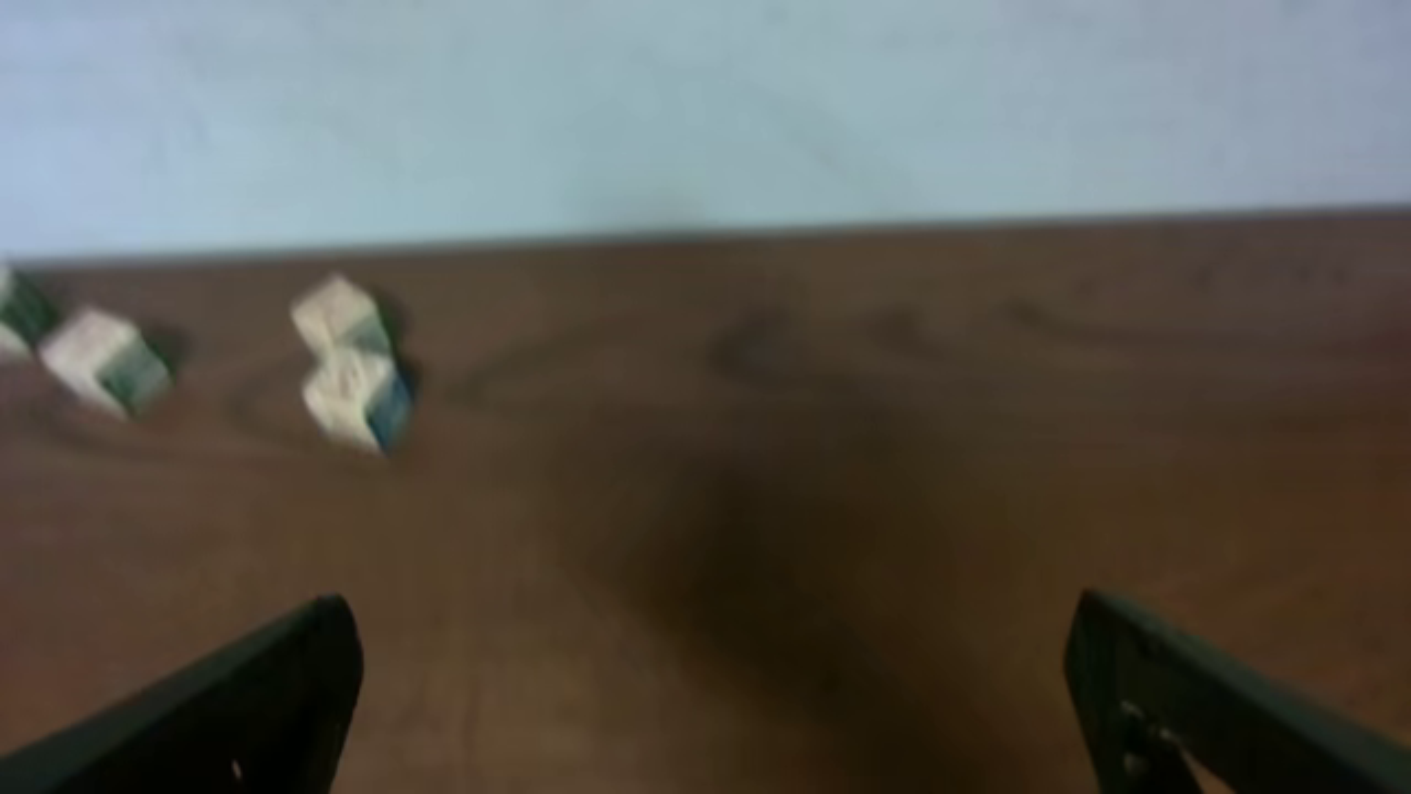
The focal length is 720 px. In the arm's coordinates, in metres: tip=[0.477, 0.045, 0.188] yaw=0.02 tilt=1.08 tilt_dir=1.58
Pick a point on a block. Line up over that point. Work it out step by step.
Block: at (95, 353)
Going straight down, the gripper lands: below the picture
Gap right in the picture ≈ -0.278 m
Gap up in the picture ≈ 0.182 m
Picture right, in the arm's axes = (cos(yaw), sin(yaw)) = (cos(0.02), sin(0.02)) = (1.000, 0.020)
Picture up, in the arm's axes = (-sin(yaw), cos(yaw)) = (-0.020, 1.000)
Move = gap right × picture right + gap up × picture up = -0.278 × (1.000, 0.020) + 0.182 × (-0.020, 1.000) = (-0.282, 0.176) m
Target = tip + move = (0.477, 0.045) + (-0.282, 0.176) = (0.195, 0.221) m
Distance to move = √((-0.282)² + 0.176²) = 0.332 m
Lined up to begin with (within 0.02 m)? 0.332 ≥ 0.02, so no
